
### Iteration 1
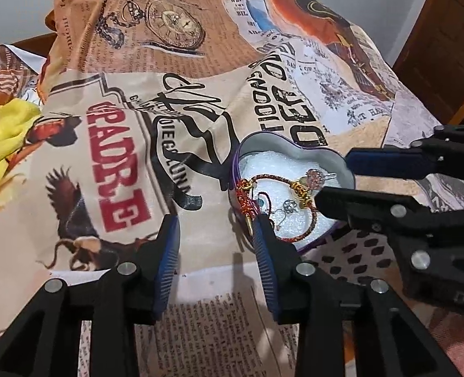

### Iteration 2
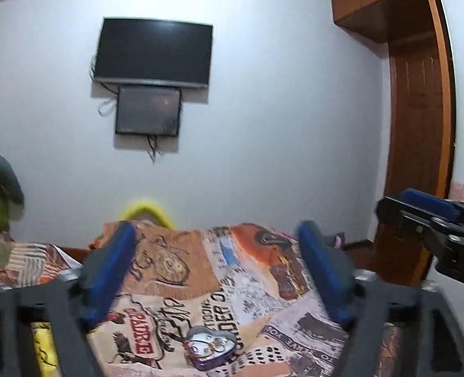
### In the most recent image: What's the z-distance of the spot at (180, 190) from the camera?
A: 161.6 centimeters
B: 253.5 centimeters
A

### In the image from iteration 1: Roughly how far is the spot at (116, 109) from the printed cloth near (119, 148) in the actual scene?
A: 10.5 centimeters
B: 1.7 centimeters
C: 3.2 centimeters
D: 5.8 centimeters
D

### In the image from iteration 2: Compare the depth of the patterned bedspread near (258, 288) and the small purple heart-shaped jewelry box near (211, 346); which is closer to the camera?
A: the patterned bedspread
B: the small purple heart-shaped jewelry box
B

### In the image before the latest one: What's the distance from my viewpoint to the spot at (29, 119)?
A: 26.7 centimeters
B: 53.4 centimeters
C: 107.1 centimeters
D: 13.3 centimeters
A

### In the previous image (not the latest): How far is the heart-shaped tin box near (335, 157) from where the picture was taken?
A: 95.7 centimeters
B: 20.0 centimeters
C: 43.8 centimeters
B

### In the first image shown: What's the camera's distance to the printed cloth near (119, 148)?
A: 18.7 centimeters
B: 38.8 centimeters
A

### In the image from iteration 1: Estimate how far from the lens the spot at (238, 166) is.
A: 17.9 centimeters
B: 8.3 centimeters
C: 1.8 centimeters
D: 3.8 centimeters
A

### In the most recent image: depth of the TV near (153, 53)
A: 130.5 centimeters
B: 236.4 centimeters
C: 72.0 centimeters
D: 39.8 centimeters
A

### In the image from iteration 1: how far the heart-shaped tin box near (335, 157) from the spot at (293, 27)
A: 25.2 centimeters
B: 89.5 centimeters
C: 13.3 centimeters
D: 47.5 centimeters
D

